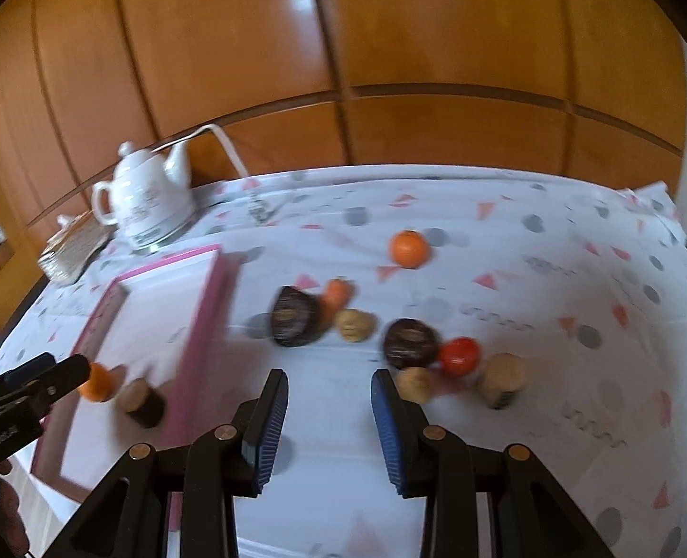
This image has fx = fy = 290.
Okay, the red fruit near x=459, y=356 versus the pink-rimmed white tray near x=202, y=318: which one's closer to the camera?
The red fruit is the nearer one.
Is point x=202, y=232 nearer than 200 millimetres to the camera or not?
nope
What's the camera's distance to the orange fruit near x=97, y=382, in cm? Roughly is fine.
19 centimetres, roughly.
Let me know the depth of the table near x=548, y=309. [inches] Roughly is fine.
That's 9 inches.
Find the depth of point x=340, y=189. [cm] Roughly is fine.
I'd say 45 centimetres.
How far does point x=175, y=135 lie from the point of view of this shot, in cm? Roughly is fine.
Depth: 46 centimetres.
